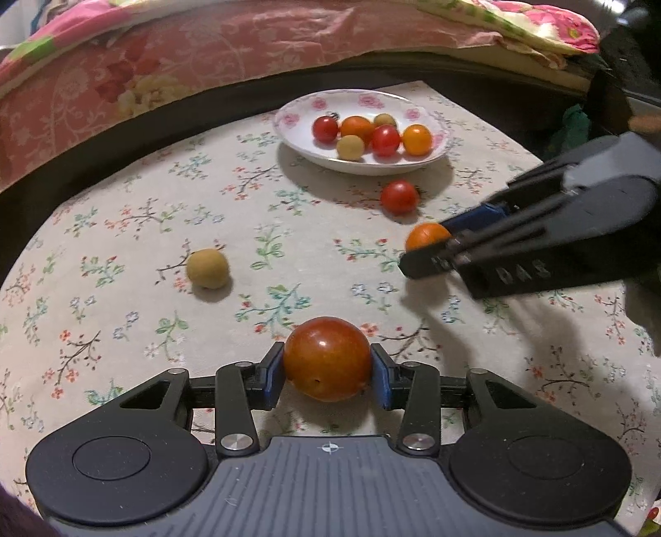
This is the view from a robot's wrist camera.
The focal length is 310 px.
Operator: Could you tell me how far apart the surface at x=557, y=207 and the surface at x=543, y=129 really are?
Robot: 103.8 cm
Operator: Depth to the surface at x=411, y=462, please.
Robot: 5.2 cm
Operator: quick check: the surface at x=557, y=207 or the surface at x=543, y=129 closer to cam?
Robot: the surface at x=557, y=207
